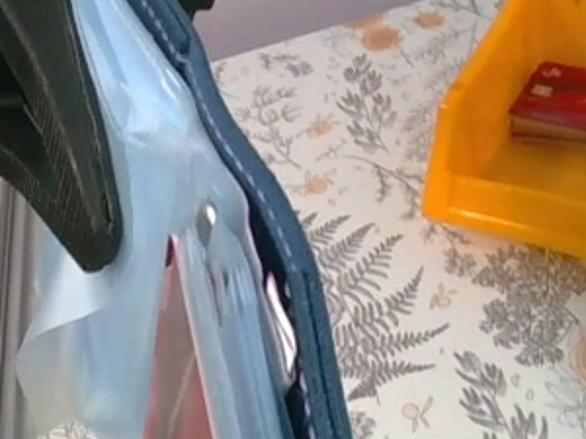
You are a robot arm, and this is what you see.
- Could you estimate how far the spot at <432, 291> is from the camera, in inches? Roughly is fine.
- 20 inches, roughly.
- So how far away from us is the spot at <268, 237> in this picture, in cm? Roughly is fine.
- 10 centimetres.
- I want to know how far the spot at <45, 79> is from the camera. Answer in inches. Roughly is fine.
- 6 inches, roughly.
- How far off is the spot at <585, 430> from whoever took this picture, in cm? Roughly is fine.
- It's about 44 centimetres away.
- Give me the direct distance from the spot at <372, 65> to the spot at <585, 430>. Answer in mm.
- About 318 millimetres apart.
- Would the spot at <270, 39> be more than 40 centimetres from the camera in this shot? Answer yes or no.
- yes
